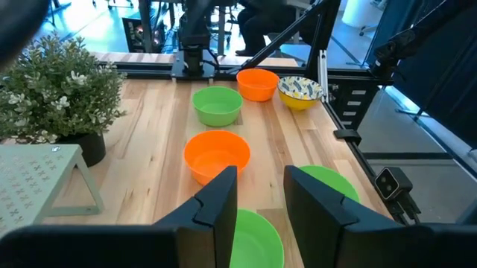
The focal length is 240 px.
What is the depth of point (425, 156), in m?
1.854
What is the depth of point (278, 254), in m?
0.314
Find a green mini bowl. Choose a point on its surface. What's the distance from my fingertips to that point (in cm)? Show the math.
Where the fingertips would meet: at (262, 178), depth ≈ 11.0 cm
Green mini bowl: at (218, 101), depth ≈ 62.0 cm
Ahead = object depth − fingertip depth = 62.0 − 11.0 = 51.0 cm
Right of the fingertips ≈ -6.7 cm
Down from the fingertips ≈ -10.8 cm
Total distance = √(ahead² + right² + down²) = √(51.0² + (-6.7)² + (-10.8)²) = 52.6 cm
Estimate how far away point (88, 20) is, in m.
3.318
